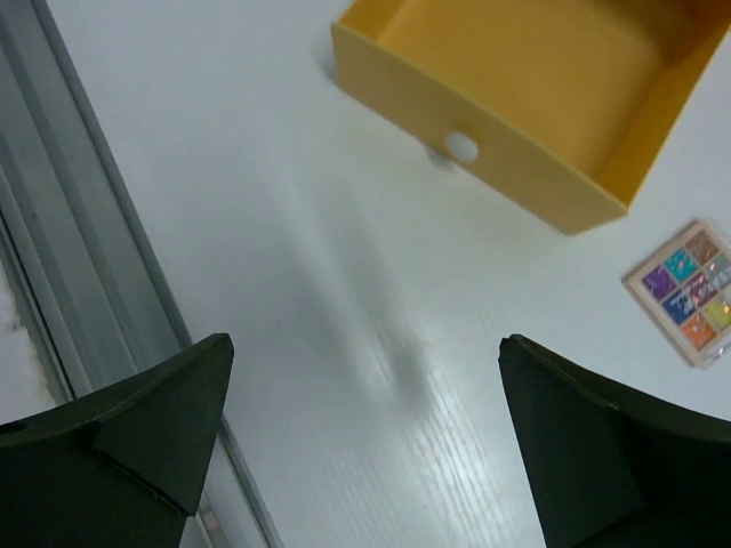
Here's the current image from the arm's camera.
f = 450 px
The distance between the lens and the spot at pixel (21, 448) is 2.4 inches.
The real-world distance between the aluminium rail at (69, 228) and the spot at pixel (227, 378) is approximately 7.8 inches.
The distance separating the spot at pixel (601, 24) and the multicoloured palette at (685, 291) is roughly 7.5 inches.
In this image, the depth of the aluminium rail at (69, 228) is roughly 10.7 inches.
